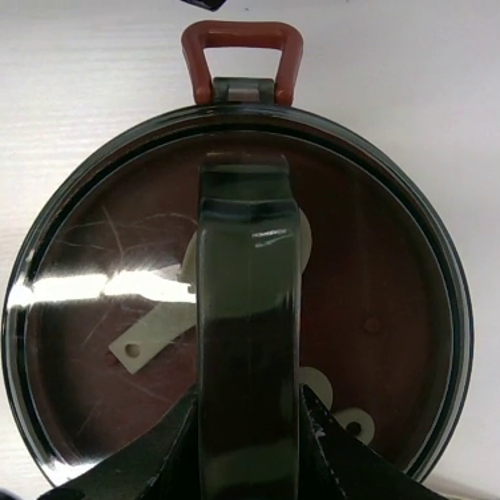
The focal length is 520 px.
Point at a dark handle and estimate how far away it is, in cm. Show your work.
Position in the image: (249, 232)
Edges: (198, 345), (297, 345)
Size in pixels = 297 − 198 = 99 px
Actual size ≈ 2.3 cm
Distance = focal length × actual size ÷ size in pixels = 520 × 2.3 ÷ 99 = 12.1 cm
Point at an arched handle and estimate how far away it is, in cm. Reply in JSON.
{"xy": [210, 33], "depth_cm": 15.8}
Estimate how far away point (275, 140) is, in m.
0.15
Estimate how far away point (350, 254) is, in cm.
16.3
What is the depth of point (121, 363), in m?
0.17
